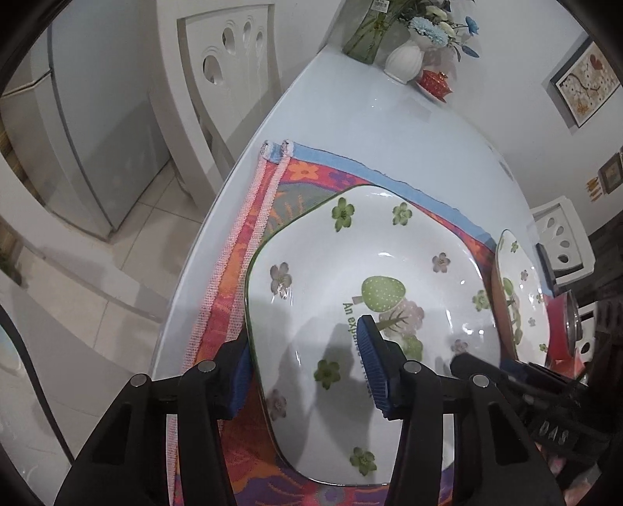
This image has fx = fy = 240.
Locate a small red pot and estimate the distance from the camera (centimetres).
(434,82), 46.7 cm

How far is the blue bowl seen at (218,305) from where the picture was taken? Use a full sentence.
I can't spot any blue bowl.

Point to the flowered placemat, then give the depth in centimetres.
(230,296), 13.0 cm

